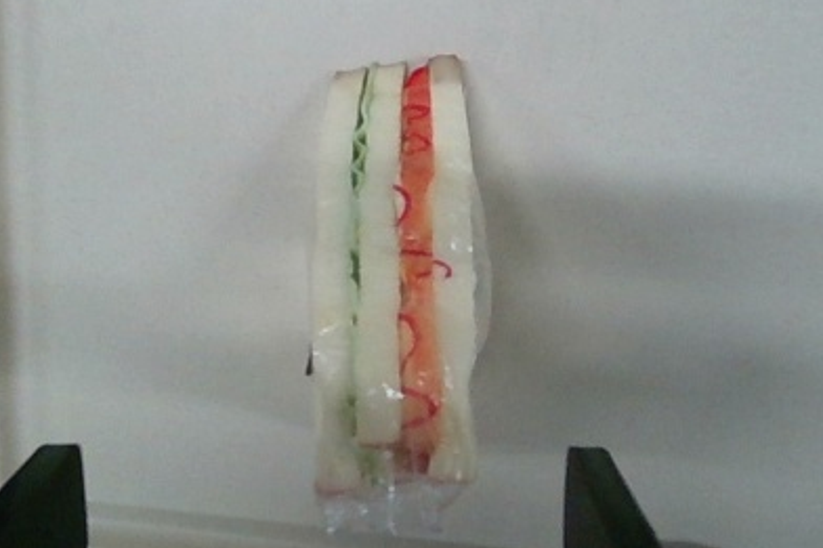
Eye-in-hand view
you're the gripper. is the sandwich @ column 399, row 278 less than 50 millimetres from your fingertips?
(A) No (B) Yes

A

What move in the plane perpendicular to the gripper's axis makes the tool tip face the tray @ column 721, row 185 head-on?
(A) 132 millimetres to the left; 34 millimetres down (B) 132 millimetres to the right; 34 millimetres down (C) 132 millimetres to the right; 34 millimetres up (D) 132 millimetres to the left; 34 millimetres up

C

distance from camera to the tray @ column 721, row 185?
(A) 856 millimetres (B) 1459 millimetres (C) 295 millimetres (D) 502 millimetres

C

